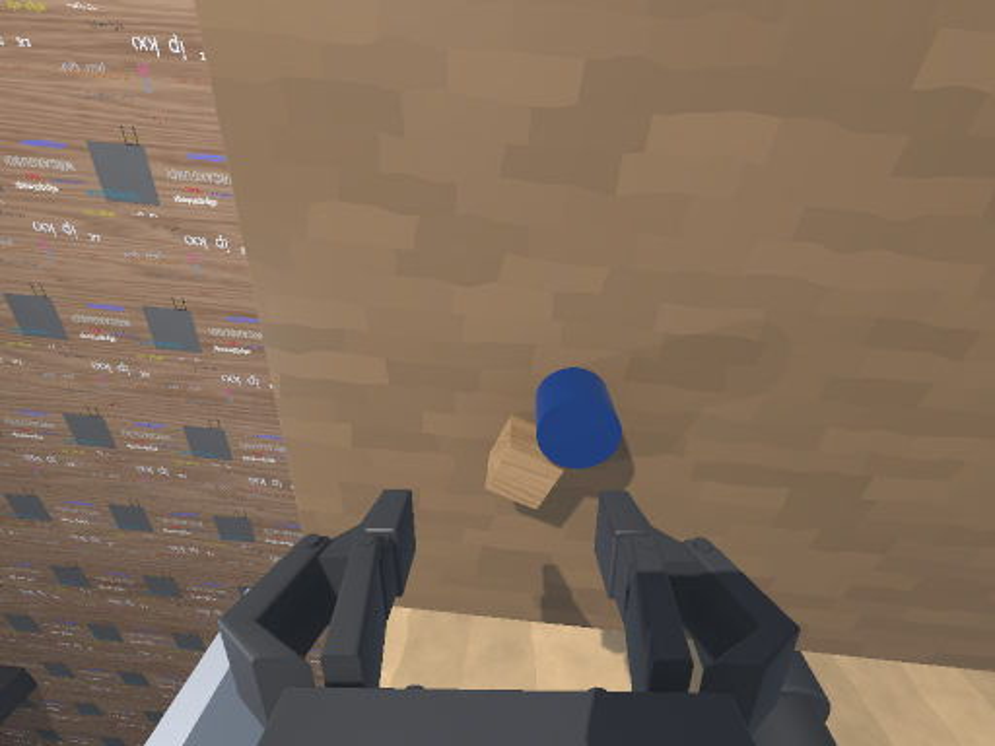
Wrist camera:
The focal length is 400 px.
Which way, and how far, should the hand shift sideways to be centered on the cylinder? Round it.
Right 4 centimeters

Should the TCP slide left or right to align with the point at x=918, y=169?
Right

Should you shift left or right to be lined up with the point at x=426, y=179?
Left

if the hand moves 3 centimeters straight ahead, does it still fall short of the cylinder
Yes

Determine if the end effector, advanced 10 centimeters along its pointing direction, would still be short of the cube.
No

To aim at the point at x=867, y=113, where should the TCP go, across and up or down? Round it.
Right 15 centimeters, up 14 centimeters

